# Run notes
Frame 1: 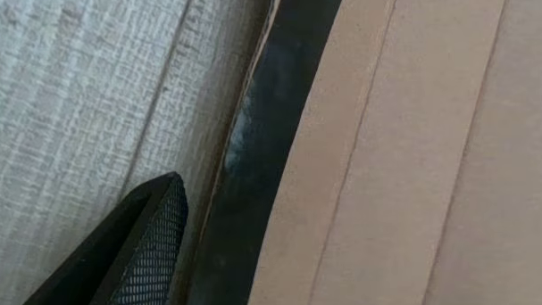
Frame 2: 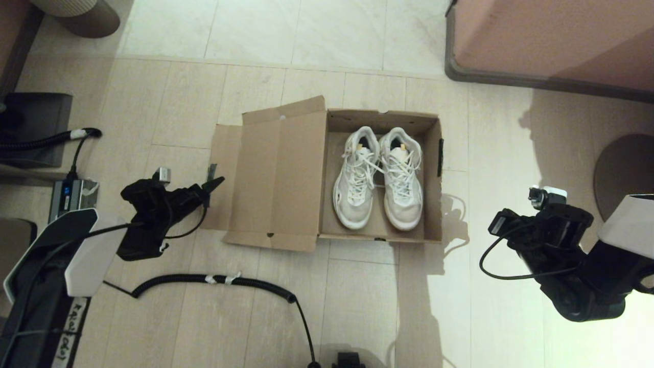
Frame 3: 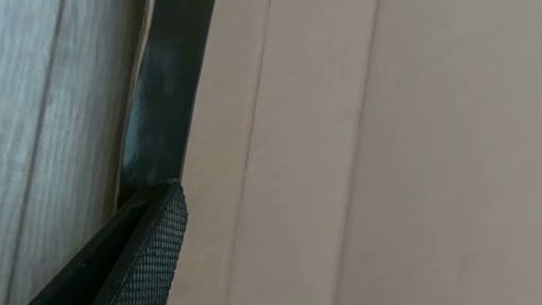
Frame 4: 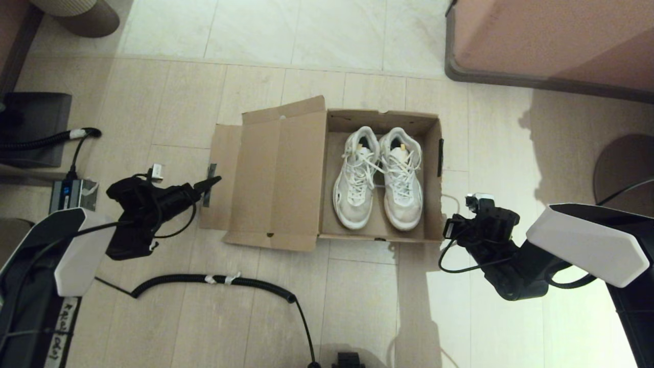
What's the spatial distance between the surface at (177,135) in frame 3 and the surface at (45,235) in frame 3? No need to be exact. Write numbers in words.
four centimetres

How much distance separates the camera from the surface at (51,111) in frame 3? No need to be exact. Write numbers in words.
fourteen centimetres

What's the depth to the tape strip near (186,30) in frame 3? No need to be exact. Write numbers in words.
sixteen centimetres

